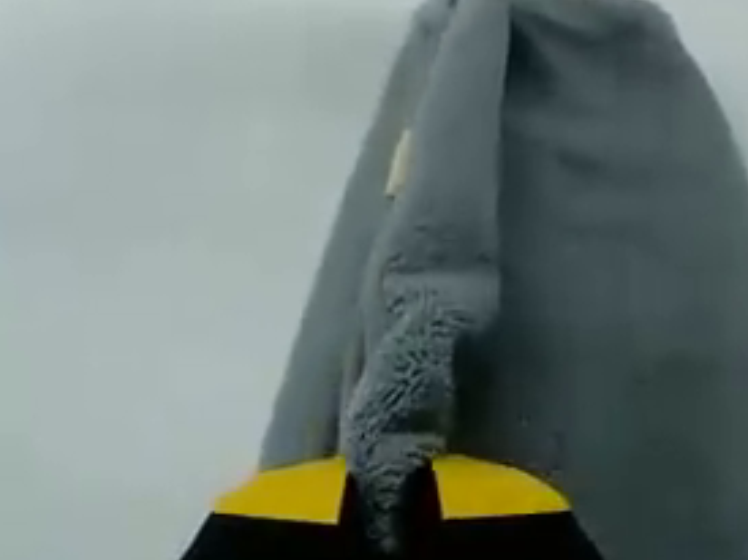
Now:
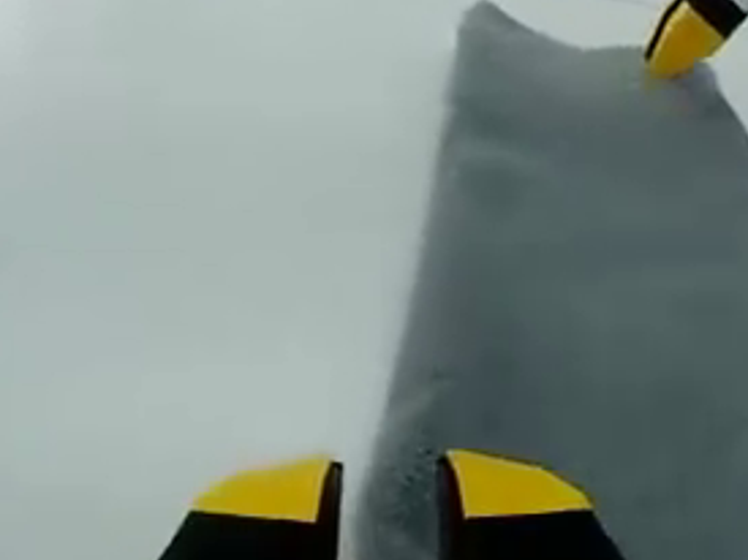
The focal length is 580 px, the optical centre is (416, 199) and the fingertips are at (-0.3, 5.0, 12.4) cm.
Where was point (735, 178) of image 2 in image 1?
[693, 129]
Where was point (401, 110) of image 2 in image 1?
[360, 65]
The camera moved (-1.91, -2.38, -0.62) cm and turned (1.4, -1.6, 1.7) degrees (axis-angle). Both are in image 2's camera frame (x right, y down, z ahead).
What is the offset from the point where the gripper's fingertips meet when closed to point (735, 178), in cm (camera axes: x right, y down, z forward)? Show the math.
In image 1: (693, 129)
Lens distortion: too large to triangulate
Depth by eye ≈ 30.0 cm
Right of the camera ≈ 18.6 cm
Down from the camera ≈ -1.2 cm
Offset = (right, down, depth) - fingertips = (18.6, -1.2, 30.0) - (-0.3, 5.0, 12.4) = (18.9, -6.2, 17.6) cm
Between the fingers? no
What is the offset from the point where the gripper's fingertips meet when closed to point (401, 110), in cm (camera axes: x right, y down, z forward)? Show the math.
In image 1: (360, 65)
Lens distortion: too large to triangulate
Depth by eye ≈ 31.4 cm
Right of the camera = (x - centre x) * depth / focal length = (401 - 416) * 31.4 / 580 = -0.8 cm
Down from the camera = (y - centre y) * depth / focal length = (110 - 199) * 31.4 / 580 = -4.8 cm
Offset = (right, down, depth) - fingertips = (-0.8, -4.8, 31.4) - (-0.3, 5.0, 12.4) = (-0.5, -9.8, 19.0) cm
Between the fingers? no
